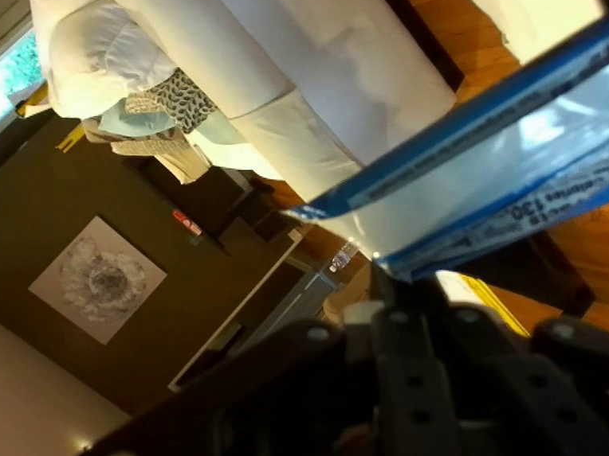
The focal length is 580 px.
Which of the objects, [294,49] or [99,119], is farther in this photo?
[99,119]

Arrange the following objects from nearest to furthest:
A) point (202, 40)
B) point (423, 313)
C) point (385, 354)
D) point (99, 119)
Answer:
point (385, 354), point (423, 313), point (202, 40), point (99, 119)

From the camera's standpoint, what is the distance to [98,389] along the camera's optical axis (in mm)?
5292

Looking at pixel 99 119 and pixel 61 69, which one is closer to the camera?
pixel 61 69

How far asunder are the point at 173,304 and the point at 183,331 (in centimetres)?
27.5

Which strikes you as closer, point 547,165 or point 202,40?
point 547,165

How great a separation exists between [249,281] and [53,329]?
1753 millimetres

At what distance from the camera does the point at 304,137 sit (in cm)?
161.4

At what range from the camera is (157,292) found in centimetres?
527.8

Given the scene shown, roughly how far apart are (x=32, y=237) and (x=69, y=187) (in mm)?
532

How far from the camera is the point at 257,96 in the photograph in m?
1.542

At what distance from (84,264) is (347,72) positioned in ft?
13.207

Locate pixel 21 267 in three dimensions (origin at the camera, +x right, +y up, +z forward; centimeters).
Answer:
(-241.8, -33.9, 498.3)

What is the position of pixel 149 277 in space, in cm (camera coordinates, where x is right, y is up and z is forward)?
(-138.9, -44.2, 523.8)

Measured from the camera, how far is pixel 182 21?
1.437 metres

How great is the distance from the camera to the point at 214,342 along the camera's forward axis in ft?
17.976

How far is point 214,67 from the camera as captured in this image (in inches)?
58.99

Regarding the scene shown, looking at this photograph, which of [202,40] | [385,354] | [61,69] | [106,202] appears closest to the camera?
[385,354]

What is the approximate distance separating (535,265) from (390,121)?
974 mm

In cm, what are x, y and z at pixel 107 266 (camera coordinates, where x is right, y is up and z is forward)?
(-173.5, -34.2, 513.9)

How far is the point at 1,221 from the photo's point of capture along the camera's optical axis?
4898 millimetres

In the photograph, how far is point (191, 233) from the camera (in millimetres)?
5274

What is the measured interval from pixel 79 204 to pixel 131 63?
12.597 ft
